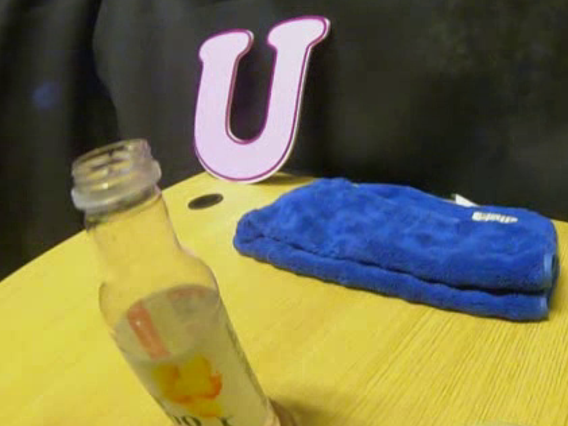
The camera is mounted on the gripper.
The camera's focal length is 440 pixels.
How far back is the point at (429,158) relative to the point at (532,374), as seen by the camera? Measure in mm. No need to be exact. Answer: 315 millimeters.
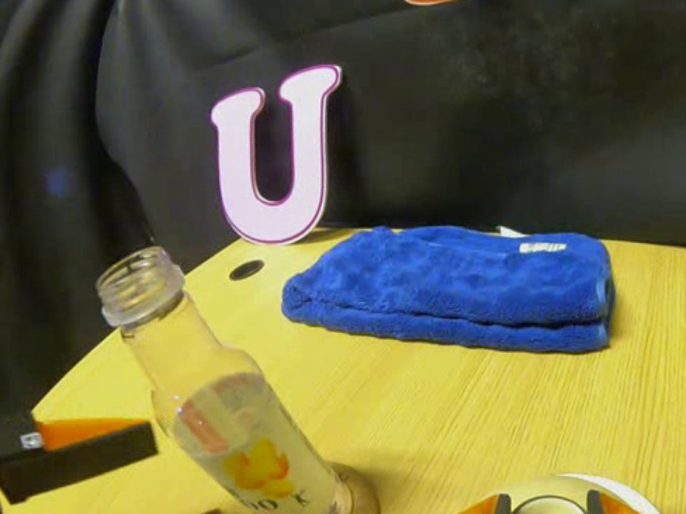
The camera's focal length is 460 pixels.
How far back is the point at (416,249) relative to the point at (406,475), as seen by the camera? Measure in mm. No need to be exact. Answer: 240 millimeters.
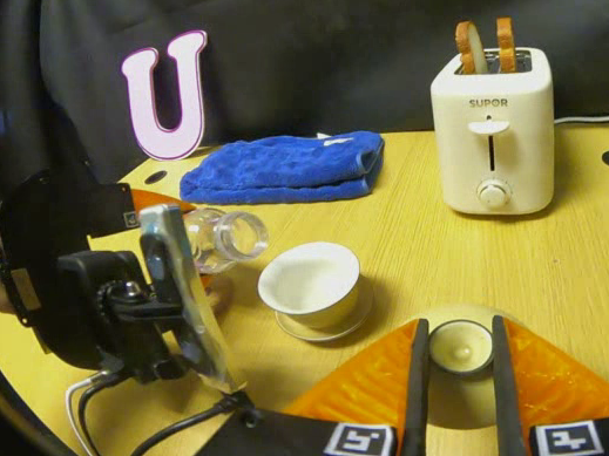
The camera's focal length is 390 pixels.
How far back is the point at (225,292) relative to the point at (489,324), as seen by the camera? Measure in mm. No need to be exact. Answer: 282 millimeters.
